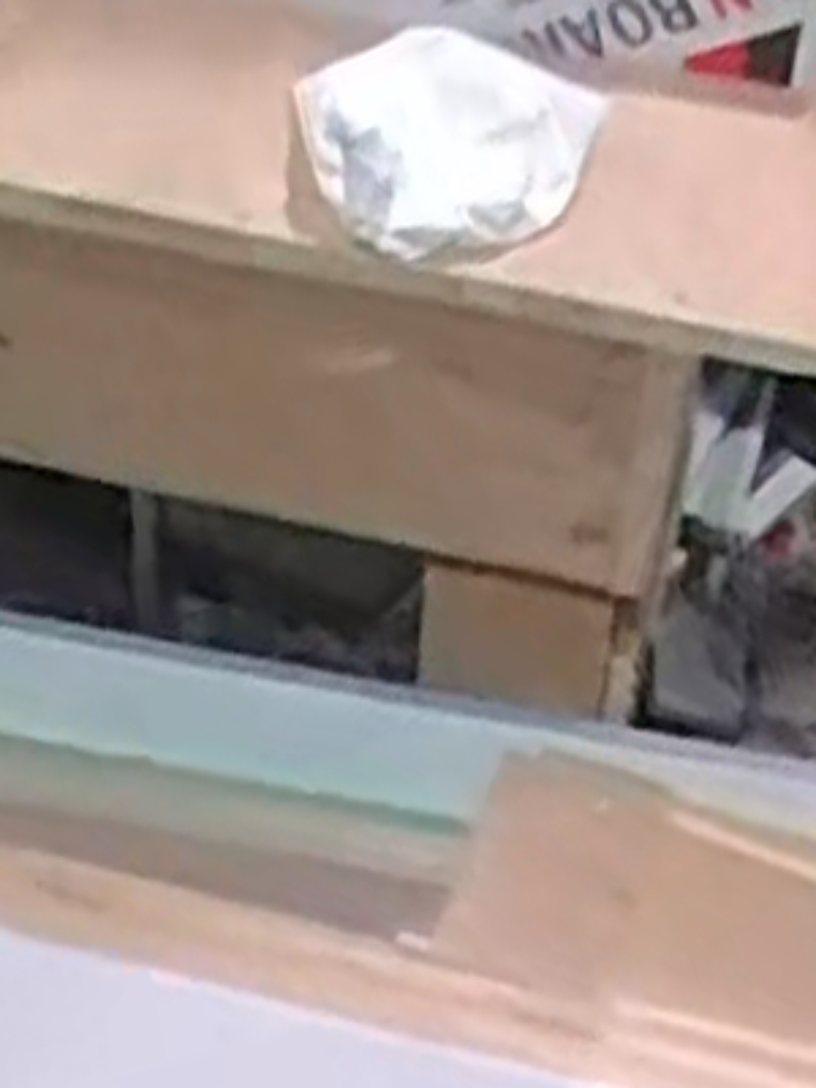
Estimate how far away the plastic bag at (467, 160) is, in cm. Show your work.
Edges: (292, 109), (607, 109)
Physical span ≈ 14.5 cm
Span in pixels = 607 - 292 = 315 px
Focal length ≈ 2140 px
Distance = focal length × physical span / span in pixels = 2140 × 14.5 / 315 = 98.5 cm
